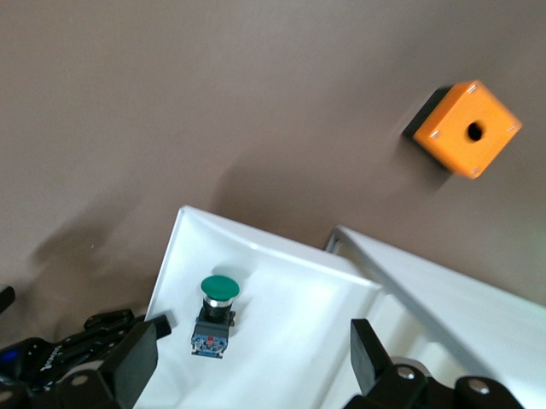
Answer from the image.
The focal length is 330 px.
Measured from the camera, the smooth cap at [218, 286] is 30.9cm away.
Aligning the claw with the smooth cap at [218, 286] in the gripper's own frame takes 4.0cm to the left and 3.3cm down.
